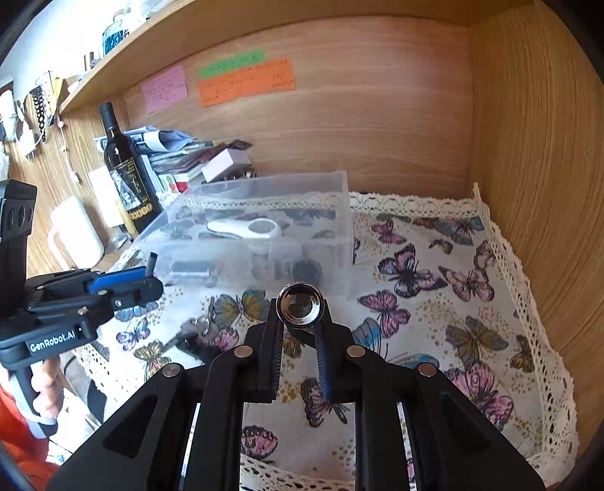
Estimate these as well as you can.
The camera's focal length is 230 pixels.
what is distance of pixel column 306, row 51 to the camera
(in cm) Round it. 29
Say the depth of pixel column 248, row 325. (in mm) 220
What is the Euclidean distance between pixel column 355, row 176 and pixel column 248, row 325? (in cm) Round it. 33
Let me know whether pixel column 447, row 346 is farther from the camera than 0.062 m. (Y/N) Y
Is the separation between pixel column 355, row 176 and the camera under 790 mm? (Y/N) Y
